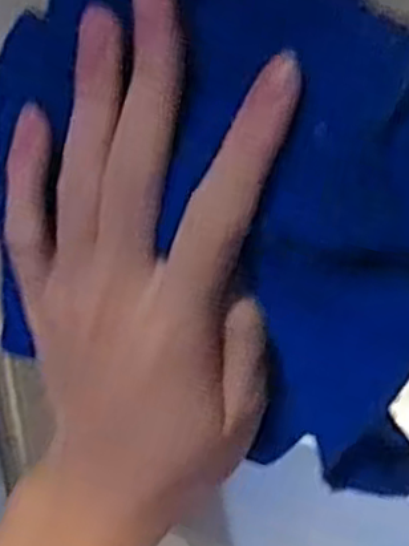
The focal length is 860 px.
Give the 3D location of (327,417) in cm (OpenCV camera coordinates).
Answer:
(3.5, 4.2, 24.5)

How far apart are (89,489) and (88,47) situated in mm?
140

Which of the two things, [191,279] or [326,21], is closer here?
[326,21]

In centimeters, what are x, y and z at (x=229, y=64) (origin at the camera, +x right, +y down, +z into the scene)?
(0.7, -5.6, 23.4)

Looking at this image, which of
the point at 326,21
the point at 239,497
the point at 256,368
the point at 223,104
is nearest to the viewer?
the point at 326,21

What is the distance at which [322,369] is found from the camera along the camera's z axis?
246 mm

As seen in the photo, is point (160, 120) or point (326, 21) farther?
point (160, 120)

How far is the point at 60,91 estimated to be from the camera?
0.26 metres

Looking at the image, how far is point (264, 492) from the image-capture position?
178.3 centimetres

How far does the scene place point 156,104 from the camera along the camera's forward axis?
0.24 meters

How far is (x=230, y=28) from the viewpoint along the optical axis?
0.23 meters

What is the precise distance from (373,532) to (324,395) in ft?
5.20

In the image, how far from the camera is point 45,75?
0.855ft

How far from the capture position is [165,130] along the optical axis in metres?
0.24

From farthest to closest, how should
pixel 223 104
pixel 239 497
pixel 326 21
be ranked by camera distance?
pixel 239 497 → pixel 223 104 → pixel 326 21

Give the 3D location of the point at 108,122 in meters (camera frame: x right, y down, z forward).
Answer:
(-0.027, -0.042, 0.250)

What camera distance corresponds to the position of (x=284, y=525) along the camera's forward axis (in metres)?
1.77

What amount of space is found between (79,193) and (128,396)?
0.06 meters

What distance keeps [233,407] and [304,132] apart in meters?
0.09

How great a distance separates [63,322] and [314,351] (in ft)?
0.28

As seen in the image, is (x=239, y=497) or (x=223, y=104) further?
(x=239, y=497)

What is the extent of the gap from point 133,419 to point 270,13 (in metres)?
0.13

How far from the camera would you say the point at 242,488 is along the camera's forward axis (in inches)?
71.11
